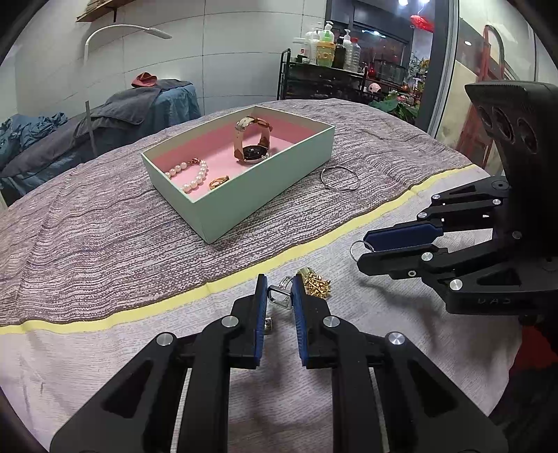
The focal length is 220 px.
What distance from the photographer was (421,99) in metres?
1.278

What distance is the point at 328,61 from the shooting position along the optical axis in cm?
69.4

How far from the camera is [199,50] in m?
0.929

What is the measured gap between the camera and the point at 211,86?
111.9 centimetres

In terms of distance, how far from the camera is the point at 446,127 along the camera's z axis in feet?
4.107

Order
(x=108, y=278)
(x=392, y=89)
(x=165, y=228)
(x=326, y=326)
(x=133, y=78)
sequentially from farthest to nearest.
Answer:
(x=392, y=89), (x=133, y=78), (x=165, y=228), (x=108, y=278), (x=326, y=326)

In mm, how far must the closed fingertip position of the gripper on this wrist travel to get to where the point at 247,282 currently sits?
34

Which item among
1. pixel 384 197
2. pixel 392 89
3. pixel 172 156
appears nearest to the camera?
pixel 384 197

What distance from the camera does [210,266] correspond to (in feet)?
0.543

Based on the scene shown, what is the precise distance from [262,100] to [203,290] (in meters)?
1.379

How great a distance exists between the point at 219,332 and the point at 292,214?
146mm

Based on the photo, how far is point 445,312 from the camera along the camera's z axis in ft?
0.380

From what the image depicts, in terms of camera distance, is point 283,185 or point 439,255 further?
point 283,185

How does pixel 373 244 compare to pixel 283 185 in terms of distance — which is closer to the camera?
pixel 373 244

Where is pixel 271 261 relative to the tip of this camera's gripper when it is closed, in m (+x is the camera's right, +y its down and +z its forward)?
(-0.005, -0.006, 0.037)

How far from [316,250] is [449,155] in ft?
1.481

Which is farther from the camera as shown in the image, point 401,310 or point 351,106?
point 351,106

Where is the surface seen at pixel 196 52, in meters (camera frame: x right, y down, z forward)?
(-0.509, -1.073, 0.932)

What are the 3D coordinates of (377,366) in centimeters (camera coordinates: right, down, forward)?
(3.8, 5.3, 6.2)

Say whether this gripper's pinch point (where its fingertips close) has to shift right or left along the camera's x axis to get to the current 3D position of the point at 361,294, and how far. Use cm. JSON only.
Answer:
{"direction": "right", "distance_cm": 6.1}

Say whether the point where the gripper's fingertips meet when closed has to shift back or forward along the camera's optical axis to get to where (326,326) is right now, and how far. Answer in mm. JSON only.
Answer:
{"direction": "back", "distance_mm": 55}

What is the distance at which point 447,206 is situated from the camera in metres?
0.120

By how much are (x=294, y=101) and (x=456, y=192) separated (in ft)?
1.540

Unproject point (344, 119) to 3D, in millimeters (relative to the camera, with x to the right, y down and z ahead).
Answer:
(141, -224, 401)

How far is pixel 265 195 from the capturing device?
20.7 centimetres

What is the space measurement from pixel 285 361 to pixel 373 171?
0.789ft

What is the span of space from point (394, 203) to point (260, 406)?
22.6 centimetres
